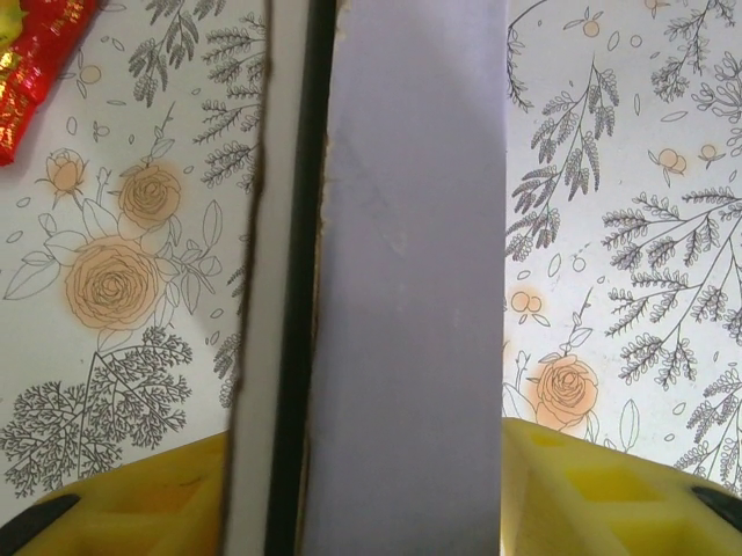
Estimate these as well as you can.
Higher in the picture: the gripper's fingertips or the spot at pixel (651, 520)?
The gripper's fingertips are higher in the picture.
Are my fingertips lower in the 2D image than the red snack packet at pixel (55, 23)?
Yes.
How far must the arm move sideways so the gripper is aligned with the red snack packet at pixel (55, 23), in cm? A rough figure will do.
About 14 centimeters left.
